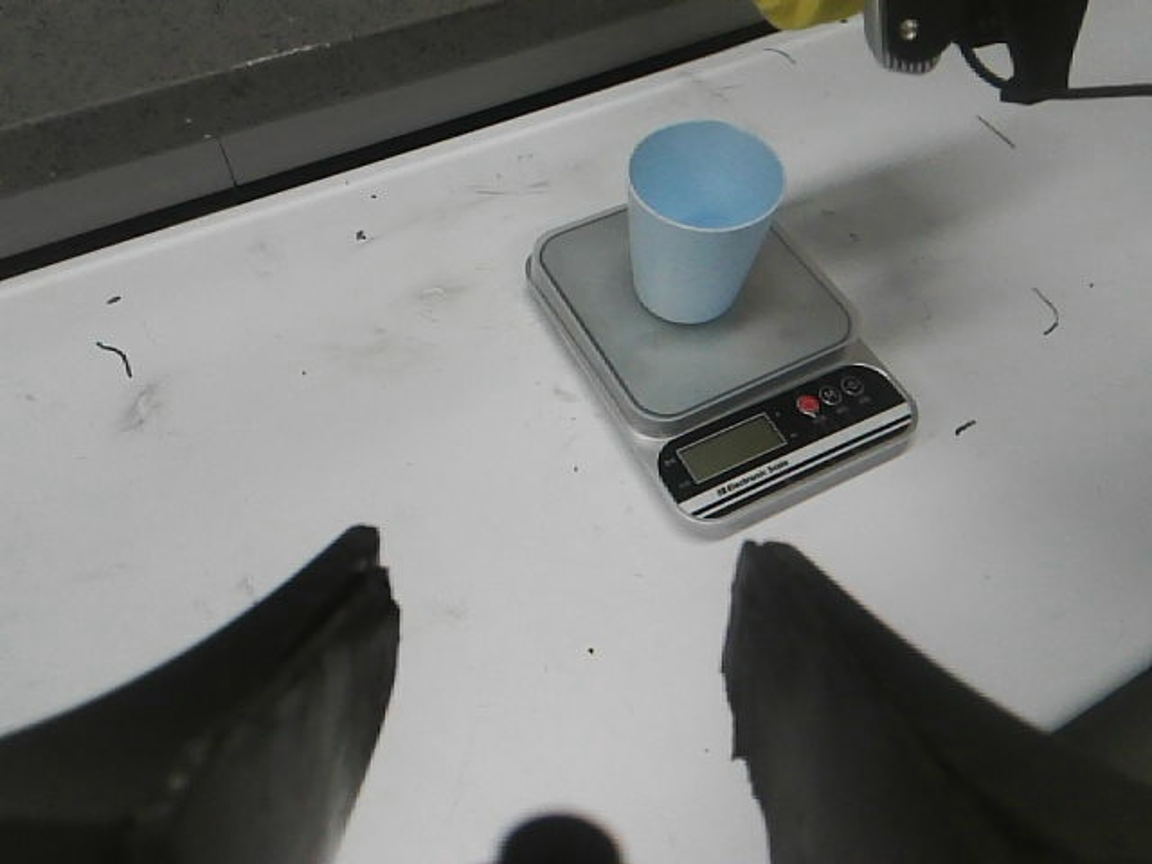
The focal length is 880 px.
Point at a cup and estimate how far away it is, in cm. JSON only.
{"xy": [706, 180], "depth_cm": 45.7}
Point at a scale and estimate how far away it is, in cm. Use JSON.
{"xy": [749, 409], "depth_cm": 45.6}
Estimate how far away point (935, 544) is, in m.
0.439
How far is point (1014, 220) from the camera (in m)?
0.575
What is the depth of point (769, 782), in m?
0.105
